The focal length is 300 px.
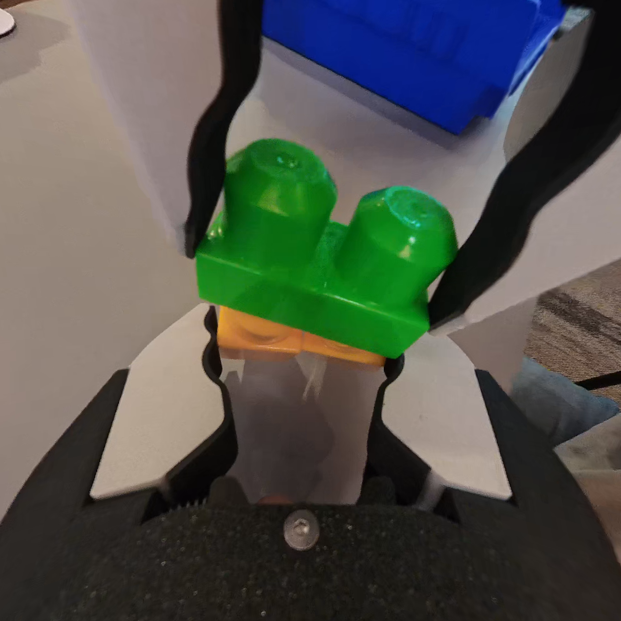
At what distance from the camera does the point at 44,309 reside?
174mm

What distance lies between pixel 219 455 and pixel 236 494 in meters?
0.015

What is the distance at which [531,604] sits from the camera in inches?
1.57

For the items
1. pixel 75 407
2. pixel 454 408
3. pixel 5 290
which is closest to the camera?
pixel 454 408

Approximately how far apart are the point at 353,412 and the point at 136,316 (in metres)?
0.144

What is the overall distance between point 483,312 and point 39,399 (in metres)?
0.205

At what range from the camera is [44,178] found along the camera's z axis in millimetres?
220

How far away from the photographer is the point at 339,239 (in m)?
0.084

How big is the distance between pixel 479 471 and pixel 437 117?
0.354 meters

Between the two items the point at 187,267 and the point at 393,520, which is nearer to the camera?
the point at 393,520

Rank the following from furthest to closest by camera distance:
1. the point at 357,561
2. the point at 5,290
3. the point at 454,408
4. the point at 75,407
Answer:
1. the point at 5,290
2. the point at 75,407
3. the point at 454,408
4. the point at 357,561

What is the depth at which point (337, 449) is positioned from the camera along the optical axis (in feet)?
0.521

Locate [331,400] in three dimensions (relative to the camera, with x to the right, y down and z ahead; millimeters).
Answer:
(13, 53, 171)

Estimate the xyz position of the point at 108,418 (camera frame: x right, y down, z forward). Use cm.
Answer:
(-5.0, 2.7, 7.1)

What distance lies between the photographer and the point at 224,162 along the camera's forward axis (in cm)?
6.4

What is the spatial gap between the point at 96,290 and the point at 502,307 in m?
0.213

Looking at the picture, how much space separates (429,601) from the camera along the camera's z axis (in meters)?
0.040

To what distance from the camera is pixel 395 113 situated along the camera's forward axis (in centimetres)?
32.2

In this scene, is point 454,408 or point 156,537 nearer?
point 156,537

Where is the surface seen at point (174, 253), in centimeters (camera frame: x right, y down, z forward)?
(-9.4, -3.9, 20.5)

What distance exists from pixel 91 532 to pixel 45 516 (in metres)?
0.010

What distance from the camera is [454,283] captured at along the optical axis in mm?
70
